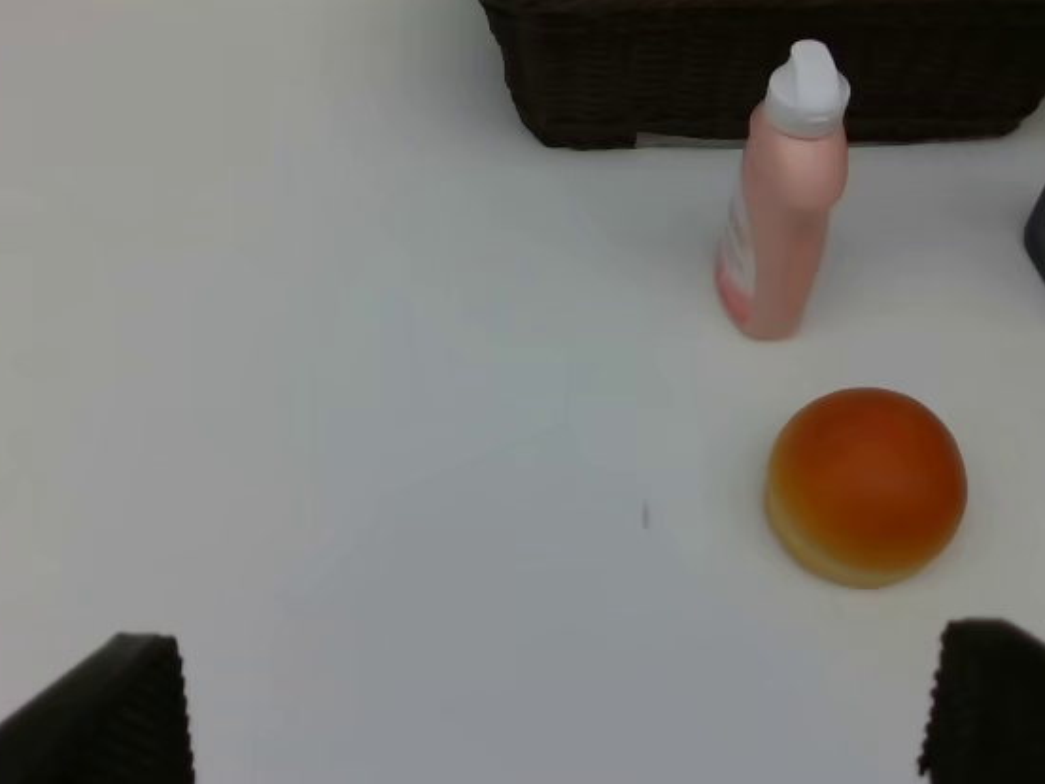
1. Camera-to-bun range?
15.2 in.
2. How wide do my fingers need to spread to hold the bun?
2.6 in.
